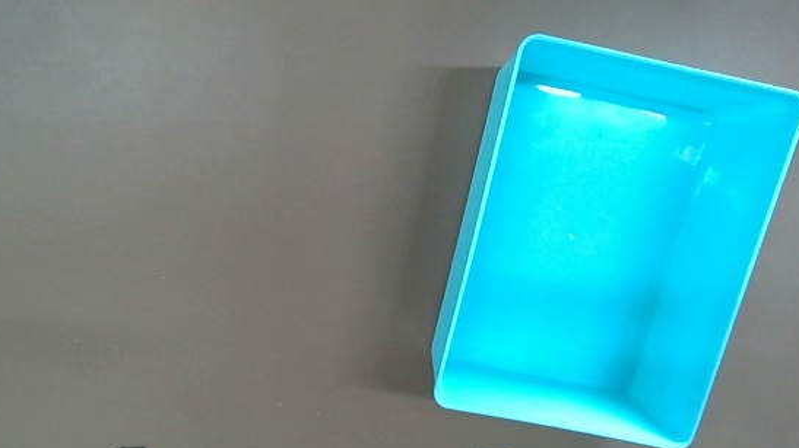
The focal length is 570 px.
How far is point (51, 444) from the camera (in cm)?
61.1
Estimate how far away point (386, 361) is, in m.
0.596
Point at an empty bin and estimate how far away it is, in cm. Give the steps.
Location: (469, 259)
Opposite edges: (572, 429), (659, 61)
Span in the image = √((659 − 572)² + (429 − 61)²) = 378 px
Actual span ≈ 32.3 cm
Depth = focal length × actual span / span in the image = 570 × 32.3 / 378 = 48.7 cm
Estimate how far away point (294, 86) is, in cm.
54.2
